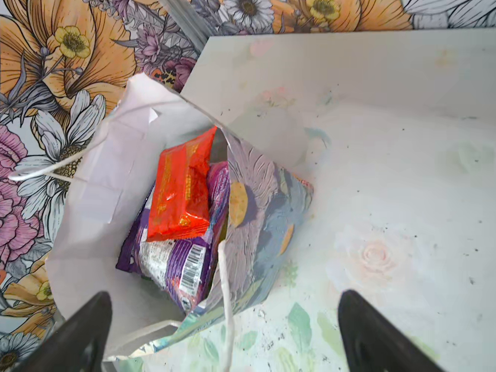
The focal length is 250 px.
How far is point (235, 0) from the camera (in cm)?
54.8
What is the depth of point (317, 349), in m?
0.308
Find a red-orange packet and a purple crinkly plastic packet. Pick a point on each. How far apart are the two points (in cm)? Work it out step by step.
Red-orange packet: at (178, 219), depth ≈ 21.6 cm
Purple crinkly plastic packet: at (176, 262), depth ≈ 21.6 cm
Difference in the image plane ≈ 3.5 cm
Depth difference = 21.6 - 21.6 = 0.0 cm
Straight-line distance = sqrt(difference in the image plane^2 + depth difference^2) = sqrt(3.5^2 + 0.0^2) = 3.5 cm
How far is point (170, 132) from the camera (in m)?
0.316
